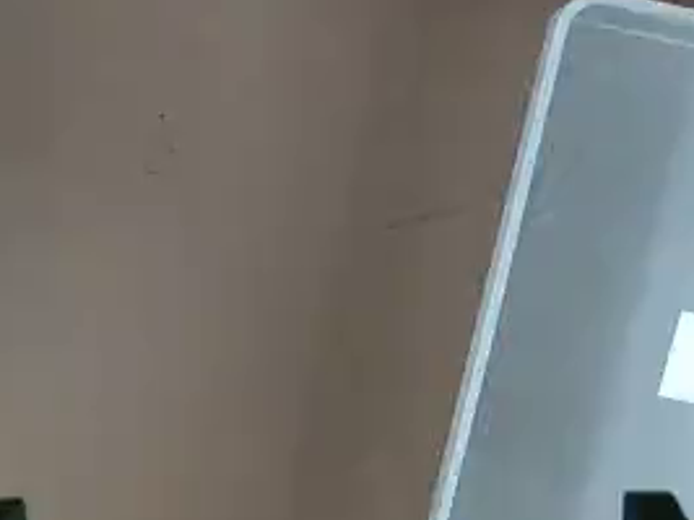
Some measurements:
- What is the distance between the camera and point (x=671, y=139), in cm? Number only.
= 45.7
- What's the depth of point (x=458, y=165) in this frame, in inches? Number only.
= 18.5
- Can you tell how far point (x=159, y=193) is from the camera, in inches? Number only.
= 19.3
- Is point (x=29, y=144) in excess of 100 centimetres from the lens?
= Nope
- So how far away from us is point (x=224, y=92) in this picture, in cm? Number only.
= 47.1
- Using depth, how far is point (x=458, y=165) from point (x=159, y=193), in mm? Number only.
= 145
